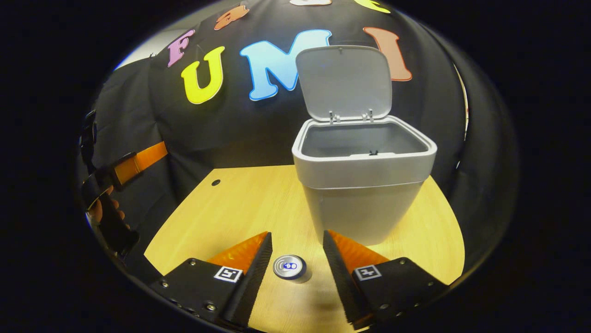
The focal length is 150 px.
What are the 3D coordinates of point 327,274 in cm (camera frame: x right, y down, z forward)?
(6.7, 25.1, 23.9)

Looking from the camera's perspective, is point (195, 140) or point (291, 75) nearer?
point (291, 75)

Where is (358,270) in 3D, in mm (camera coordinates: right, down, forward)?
(39, 69, 64)

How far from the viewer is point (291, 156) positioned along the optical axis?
58.5 centimetres

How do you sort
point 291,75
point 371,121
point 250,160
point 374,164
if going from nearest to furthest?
point 374,164 < point 371,121 < point 291,75 < point 250,160

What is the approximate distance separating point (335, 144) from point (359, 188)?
0.596 ft

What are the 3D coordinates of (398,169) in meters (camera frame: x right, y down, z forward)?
(0.116, -0.003, 0.138)

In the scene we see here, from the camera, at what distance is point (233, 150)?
2.051ft

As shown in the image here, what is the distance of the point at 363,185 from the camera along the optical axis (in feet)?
0.540

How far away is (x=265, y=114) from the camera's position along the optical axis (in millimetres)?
491

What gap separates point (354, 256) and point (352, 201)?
0.365 ft

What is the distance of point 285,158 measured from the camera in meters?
0.599

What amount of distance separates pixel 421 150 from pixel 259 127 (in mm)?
519

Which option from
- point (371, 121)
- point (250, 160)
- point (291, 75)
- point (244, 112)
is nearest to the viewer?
point (371, 121)

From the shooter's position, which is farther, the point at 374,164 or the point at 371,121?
the point at 371,121

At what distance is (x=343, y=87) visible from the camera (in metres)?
0.239

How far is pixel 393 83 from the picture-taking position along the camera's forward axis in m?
0.325

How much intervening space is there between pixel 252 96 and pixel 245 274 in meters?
0.553

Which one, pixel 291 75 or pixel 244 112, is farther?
pixel 244 112

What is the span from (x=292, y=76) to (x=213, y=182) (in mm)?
627

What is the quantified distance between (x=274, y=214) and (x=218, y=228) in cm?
20.0

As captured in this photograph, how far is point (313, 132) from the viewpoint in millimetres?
307

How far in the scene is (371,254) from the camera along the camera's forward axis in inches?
3.39
